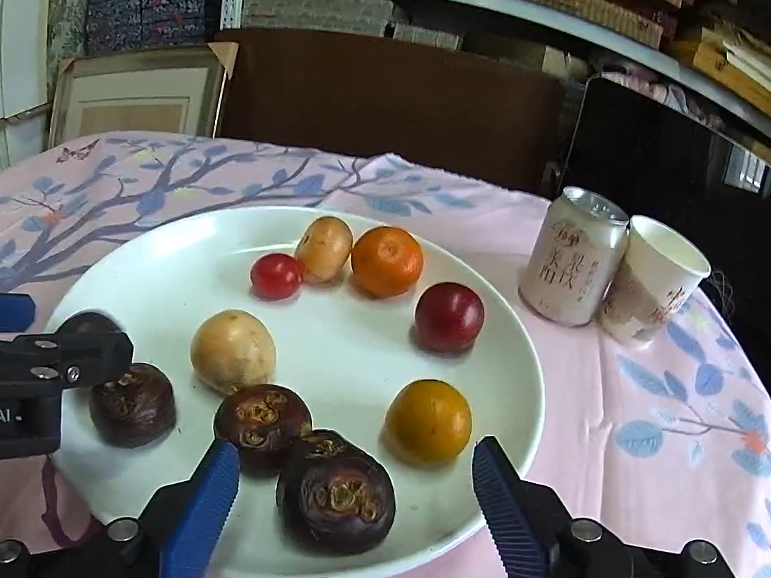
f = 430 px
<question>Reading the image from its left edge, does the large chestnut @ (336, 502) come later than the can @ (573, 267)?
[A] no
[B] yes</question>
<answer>[A] no</answer>
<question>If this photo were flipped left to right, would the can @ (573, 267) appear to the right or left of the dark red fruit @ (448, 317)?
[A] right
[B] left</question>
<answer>[B] left</answer>
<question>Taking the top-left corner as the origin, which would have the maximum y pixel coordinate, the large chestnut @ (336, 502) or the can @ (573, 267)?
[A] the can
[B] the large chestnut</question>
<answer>[B] the large chestnut</answer>
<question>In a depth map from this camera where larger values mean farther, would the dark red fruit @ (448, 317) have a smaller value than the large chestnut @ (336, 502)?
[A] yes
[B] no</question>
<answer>[B] no</answer>
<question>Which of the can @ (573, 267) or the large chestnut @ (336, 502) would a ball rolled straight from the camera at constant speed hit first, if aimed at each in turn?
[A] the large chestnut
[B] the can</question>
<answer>[A] the large chestnut</answer>
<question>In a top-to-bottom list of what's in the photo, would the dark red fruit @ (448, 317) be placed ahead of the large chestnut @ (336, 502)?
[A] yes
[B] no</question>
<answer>[A] yes</answer>
